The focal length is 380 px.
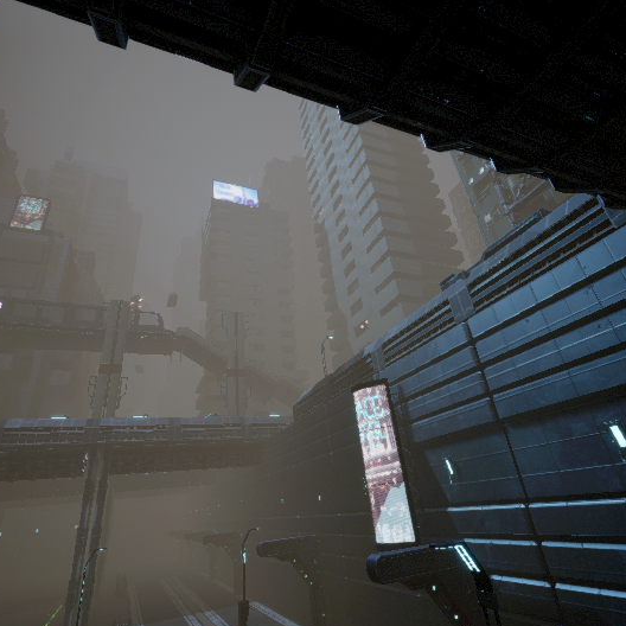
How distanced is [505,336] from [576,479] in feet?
14.1

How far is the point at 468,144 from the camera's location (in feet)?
15.3

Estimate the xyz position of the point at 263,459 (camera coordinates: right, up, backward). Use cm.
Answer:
(-427, -1269, -3339)

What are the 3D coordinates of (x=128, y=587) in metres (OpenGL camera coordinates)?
(-21.96, -32.63, -45.92)

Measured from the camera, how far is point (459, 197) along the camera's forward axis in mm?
76949

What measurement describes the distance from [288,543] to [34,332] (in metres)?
37.5

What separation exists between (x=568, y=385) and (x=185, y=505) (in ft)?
254

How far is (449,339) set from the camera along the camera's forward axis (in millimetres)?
14671

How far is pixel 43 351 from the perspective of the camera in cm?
5224

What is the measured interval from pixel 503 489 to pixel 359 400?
26.3 feet

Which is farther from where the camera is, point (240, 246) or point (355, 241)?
point (240, 246)

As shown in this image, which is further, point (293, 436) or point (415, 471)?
point (293, 436)

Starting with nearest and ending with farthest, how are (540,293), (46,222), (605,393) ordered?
(605,393) → (540,293) → (46,222)

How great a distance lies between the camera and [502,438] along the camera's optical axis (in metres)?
12.5

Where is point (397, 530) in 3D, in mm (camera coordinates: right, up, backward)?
(3598, -9195, -16474)

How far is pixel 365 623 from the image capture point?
60.1 ft

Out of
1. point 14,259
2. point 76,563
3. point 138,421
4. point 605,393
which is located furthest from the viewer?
point 14,259

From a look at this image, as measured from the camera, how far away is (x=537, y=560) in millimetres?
10967

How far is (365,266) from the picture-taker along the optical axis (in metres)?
48.1

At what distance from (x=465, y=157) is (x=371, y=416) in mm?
26732

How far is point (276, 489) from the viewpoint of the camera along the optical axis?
30.5 metres

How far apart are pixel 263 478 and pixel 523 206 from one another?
29194 millimetres
